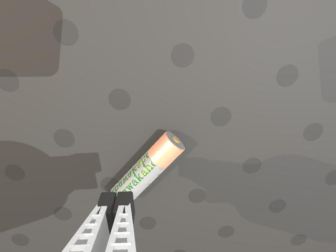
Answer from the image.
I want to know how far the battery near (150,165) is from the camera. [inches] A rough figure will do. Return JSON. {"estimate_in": 6}
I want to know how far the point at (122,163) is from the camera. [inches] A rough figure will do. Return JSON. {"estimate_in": 7}
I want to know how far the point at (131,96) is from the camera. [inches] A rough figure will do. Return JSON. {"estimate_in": 6}
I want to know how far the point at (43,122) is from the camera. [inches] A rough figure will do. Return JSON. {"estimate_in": 6}
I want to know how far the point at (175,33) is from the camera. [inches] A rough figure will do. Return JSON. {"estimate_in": 6}
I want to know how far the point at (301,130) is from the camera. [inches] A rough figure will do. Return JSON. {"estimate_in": 7}
